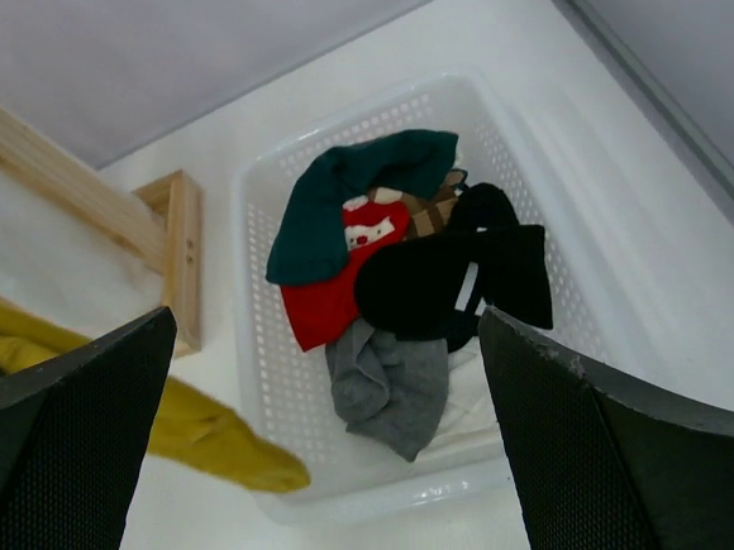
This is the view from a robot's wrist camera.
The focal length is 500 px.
### What about the basket at column 465, row 100, within 900 mm of the jaw tips?
[A] Yes
[B] No
A

